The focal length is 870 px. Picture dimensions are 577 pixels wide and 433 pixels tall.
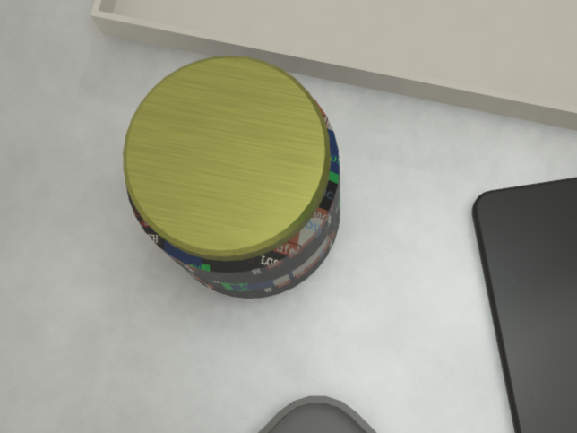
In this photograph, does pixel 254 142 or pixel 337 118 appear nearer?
pixel 254 142

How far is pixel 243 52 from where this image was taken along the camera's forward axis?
0.450 m

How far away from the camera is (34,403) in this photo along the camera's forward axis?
0.432m

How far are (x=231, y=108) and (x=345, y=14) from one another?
0.145 metres

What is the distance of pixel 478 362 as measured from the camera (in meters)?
0.423

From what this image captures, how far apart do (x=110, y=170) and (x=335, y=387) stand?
161mm

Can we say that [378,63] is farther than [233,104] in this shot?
Yes

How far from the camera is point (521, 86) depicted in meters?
0.449

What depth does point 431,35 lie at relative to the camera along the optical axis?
45.8 centimetres

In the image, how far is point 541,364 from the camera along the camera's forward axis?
413 mm

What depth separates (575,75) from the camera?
0.449 meters

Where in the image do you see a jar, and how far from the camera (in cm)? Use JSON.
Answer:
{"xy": [235, 175], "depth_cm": 33.9}

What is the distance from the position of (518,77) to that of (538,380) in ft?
0.501

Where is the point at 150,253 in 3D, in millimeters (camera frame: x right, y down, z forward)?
(-71, 19, 445)

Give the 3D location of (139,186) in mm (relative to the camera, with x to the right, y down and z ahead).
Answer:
(-58, -12, 340)

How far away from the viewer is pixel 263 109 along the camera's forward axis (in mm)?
344

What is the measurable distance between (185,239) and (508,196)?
0.583 feet

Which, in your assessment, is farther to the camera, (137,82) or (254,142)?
(137,82)
